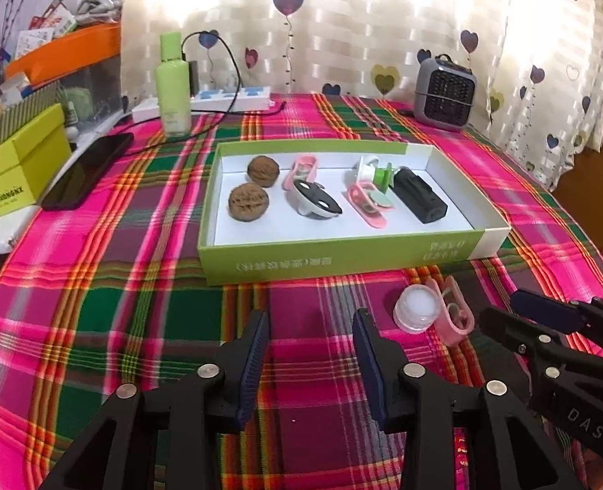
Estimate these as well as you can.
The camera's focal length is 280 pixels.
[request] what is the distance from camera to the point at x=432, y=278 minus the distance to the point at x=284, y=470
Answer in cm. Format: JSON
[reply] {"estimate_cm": 8.9}
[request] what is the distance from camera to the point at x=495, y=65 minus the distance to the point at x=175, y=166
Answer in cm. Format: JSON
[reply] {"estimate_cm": 16.2}
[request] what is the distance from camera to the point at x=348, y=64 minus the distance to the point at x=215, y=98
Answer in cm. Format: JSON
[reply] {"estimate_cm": 10.9}
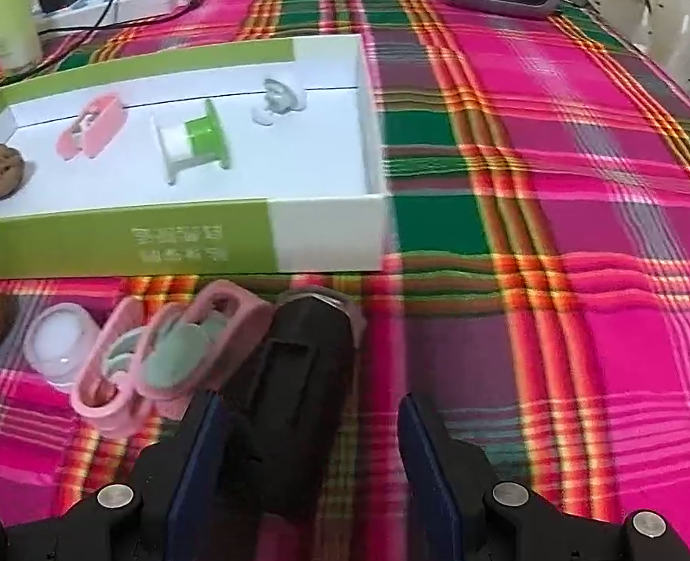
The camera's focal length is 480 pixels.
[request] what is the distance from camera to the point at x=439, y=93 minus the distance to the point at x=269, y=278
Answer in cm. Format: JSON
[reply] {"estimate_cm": 9.3}
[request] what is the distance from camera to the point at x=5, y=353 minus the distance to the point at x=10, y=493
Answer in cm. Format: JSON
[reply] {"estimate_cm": 3.6}
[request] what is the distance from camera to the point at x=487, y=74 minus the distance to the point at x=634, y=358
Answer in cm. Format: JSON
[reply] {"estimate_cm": 14.0}
